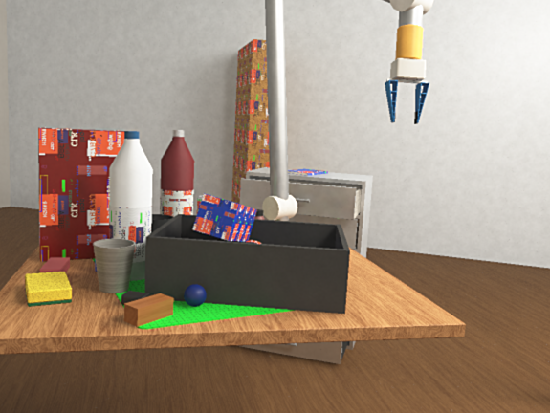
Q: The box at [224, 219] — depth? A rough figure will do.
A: 1.0 metres.
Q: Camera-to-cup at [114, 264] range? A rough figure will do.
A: The cup at [114, 264] sits about 1.0 metres away.
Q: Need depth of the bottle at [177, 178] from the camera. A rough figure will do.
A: 1.4 metres.
